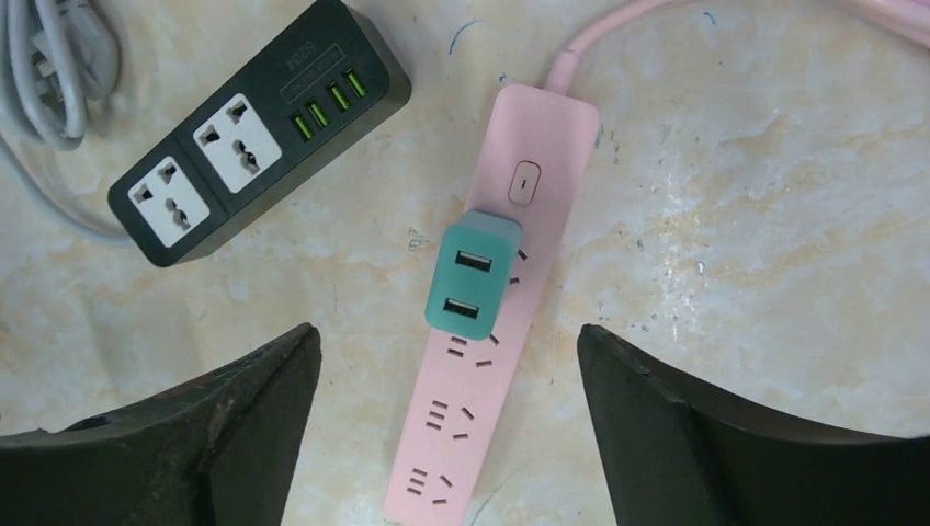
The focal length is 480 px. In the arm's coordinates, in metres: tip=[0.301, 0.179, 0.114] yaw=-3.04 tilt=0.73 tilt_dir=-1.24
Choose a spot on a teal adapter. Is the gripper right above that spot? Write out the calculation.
Teal adapter: at (479, 249)
Going straight down, the gripper lands at: (466, 313)
Offset right in the image ~ 0.005 m
Offset up in the image ~ 0.024 m
Image right, in the arm's axes = (cos(yaw), sin(yaw)) = (cos(-3.04), sin(-3.04)) = (-0.995, -0.101)
Image up, in the arm's axes = (-sin(yaw), cos(yaw)) = (0.101, -0.995)
Move = offset right * image right + offset up * image up = 0.005 * (-0.995, -0.101) + 0.024 * (0.101, -0.995) = (-0.003, -0.024) m
New position = tip + move = (0.301, 0.179) + (-0.003, -0.024) = (0.298, 0.155) m
Length of the move = sqrt((-0.003)**2 + (-0.024)**2) = 0.024 m
Lined up (within 0.02 m)? 0.024 >= 0.02, so no
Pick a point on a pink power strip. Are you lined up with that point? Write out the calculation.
Pink power strip: at (544, 123)
Going straight down, the gripper lands at: (466, 313)
Offset right in the image ~ 0.024 m
Offset up in the image ~ 0.071 m
Image right, in the arm's axes = (cos(yaw), sin(yaw)) = (cos(-3.04), sin(-3.04)) = (-0.995, -0.101)
Image up, in the arm's axes = (-sin(yaw), cos(yaw)) = (0.101, -0.995)
Move = offset right * image right + offset up * image up = 0.024 * (-0.995, -0.101) + 0.071 * (0.101, -0.995) = (-0.017, -0.073) m
New position = tip + move = (0.301, 0.179) + (-0.017, -0.073) = (0.284, 0.106) m
Length of the move = sqrt((-0.017)**2 + (-0.073)**2) = 0.075 m
Lined up (within 0.02 m)? 0.075 >= 0.02, so no
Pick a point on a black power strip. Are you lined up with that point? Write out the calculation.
Black power strip: at (320, 87)
Going straight down, the gripper lands at: (466, 313)
Offset right in the image ~ -0.072 m
Offset up in the image ~ 0.087 m
Image right, in the arm's axes = (cos(yaw), sin(yaw)) = (cos(-3.04), sin(-3.04)) = (-0.995, -0.101)
Image up, in the arm's axes = (-sin(yaw), cos(yaw)) = (0.101, -0.995)
Move = offset right * image right + offset up * image up = -0.072 * (-0.995, -0.101) + 0.087 * (0.101, -0.995) = (0.080, -0.079) m
New position = tip + move = (0.301, 0.179) + (0.080, -0.079) = (0.381, 0.100) m
Length of the move = sqrt(0.080**2 + (-0.079)**2) = 0.112 m
Lined up (within 0.02 m)? 0.112 >= 0.02, so no
